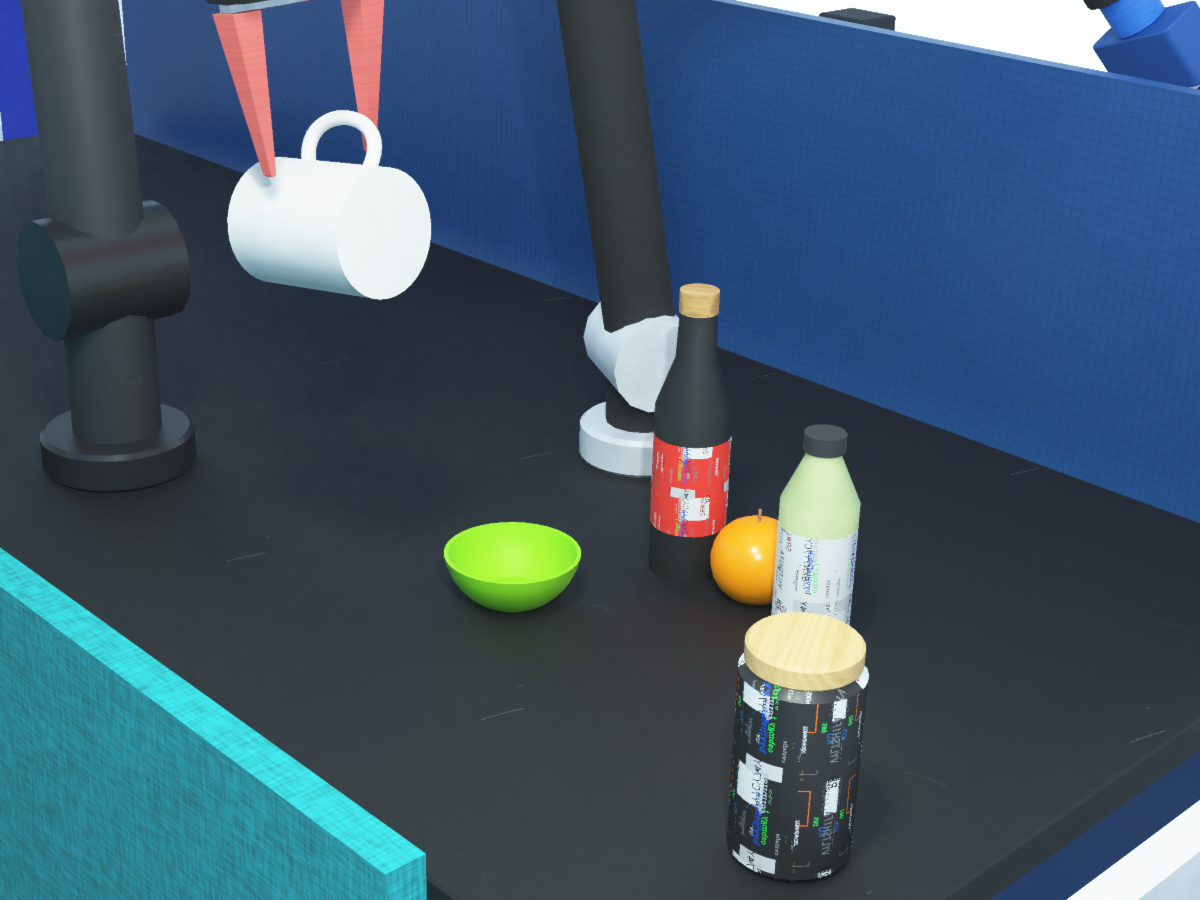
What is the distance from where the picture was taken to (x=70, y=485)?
1.540 metres

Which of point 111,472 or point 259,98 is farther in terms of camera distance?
point 111,472

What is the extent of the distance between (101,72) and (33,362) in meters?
0.463

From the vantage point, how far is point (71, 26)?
1.421m

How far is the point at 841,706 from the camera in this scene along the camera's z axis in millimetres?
1023

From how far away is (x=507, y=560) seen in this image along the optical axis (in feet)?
4.644

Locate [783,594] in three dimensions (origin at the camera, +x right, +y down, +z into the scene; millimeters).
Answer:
(131, 103, 1292)

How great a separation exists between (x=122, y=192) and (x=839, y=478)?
641 millimetres

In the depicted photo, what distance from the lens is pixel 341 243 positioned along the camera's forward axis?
117.4 cm

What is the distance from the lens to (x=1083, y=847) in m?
1.785

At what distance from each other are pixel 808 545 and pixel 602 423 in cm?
39.3

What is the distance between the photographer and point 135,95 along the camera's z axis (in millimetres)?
2739

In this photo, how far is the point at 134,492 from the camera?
1.543 meters

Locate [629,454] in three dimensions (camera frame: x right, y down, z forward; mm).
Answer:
(26, 4, 1586)

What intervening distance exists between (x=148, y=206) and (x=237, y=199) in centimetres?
32.8

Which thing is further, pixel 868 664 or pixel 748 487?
pixel 748 487

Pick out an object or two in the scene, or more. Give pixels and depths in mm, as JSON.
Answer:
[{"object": "bottle", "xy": [817, 530], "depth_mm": 1259}, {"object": "bowl", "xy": [512, 563], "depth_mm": 1415}]

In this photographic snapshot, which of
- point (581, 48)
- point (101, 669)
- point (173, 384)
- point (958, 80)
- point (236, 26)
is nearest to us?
point (101, 669)
